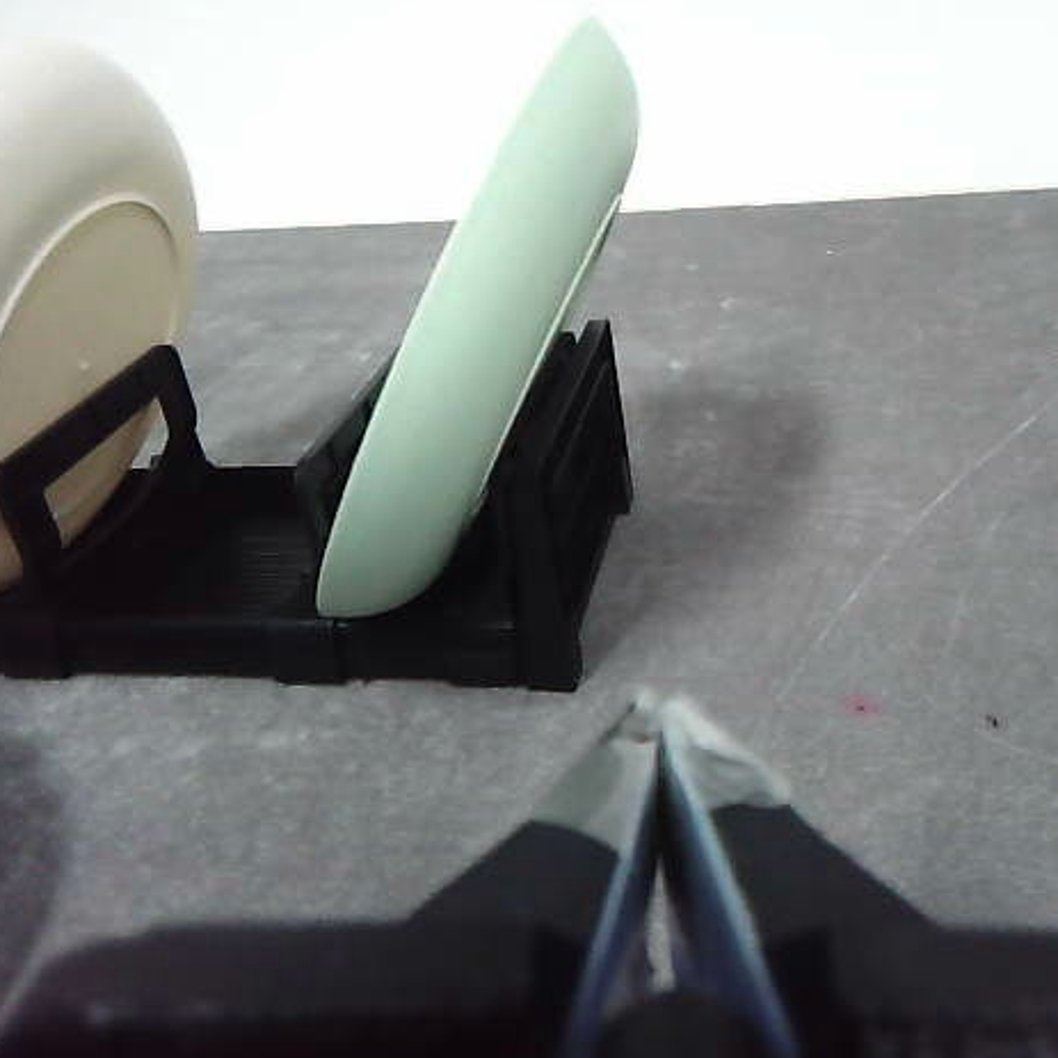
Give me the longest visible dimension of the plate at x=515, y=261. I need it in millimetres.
~174 millimetres.

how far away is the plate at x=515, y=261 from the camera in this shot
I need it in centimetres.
~24.0 centimetres.

